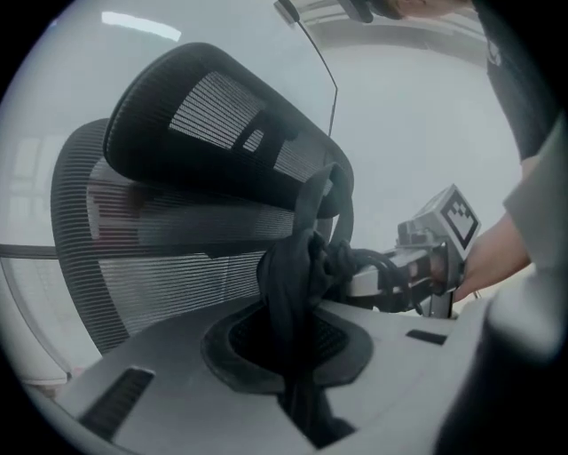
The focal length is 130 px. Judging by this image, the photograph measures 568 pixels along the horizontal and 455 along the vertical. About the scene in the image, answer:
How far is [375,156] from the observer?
24.99 inches

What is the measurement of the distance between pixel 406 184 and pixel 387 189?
0.12 metres

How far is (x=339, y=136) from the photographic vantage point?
73.9 cm

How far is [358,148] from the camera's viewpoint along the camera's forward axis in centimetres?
68.5

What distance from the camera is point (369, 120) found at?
0.63 metres

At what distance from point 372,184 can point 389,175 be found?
4.37 inches

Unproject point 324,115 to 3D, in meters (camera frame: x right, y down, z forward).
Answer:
(0.183, -0.521, 0.496)

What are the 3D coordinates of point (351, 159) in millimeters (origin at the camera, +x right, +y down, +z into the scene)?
(397, -412, 704)

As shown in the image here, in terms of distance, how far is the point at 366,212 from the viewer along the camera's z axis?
25.91 inches

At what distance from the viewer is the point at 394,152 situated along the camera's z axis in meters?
0.58

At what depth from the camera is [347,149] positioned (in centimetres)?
71.5

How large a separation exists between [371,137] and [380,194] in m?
0.37

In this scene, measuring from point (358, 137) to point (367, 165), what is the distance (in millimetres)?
207

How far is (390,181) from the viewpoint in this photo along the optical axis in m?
0.60
